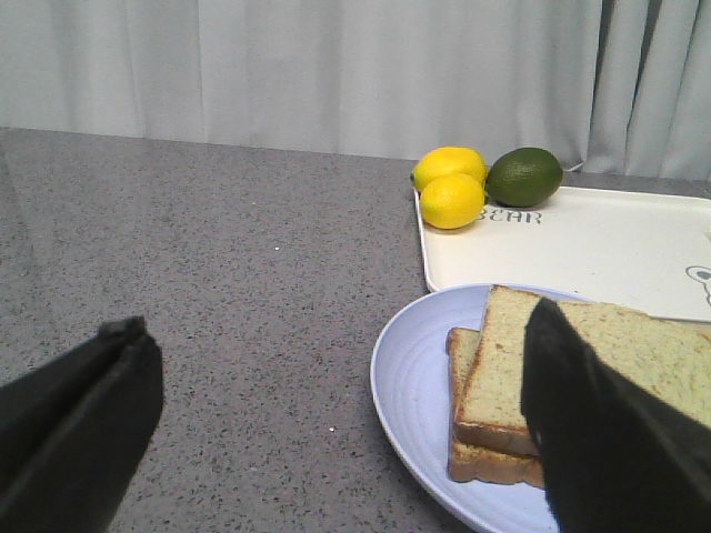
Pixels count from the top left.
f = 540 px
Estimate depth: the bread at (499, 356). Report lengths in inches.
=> About 13.5 in
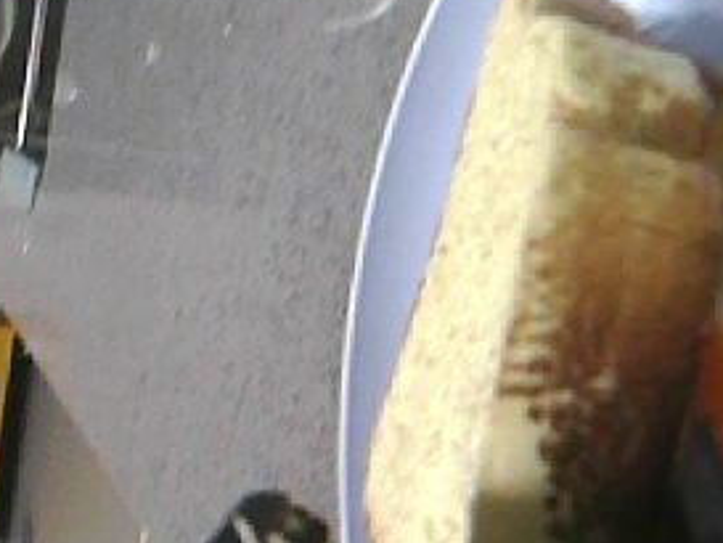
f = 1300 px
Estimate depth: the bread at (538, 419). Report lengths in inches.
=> About 4.1 in
